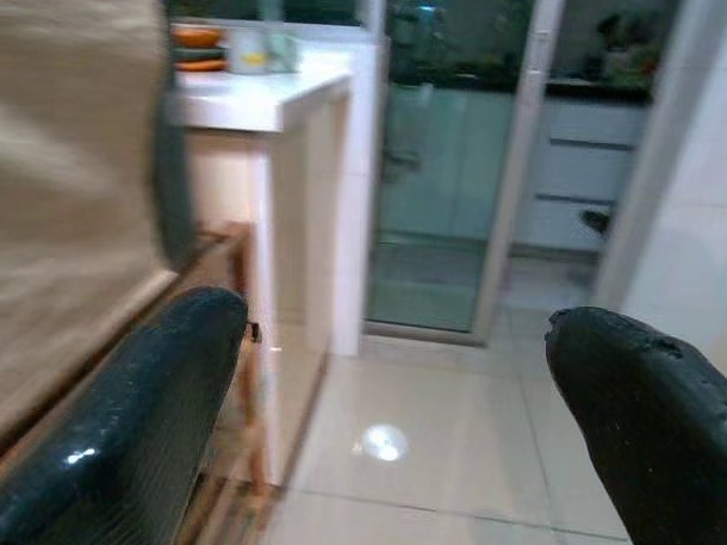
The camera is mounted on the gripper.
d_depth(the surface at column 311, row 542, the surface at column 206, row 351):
823 millimetres.
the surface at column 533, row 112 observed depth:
1220 millimetres.
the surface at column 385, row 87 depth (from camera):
1216 millimetres.
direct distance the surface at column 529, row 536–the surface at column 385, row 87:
1045 millimetres.
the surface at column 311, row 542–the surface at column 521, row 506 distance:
426 millimetres.
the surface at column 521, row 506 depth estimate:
984 millimetres.
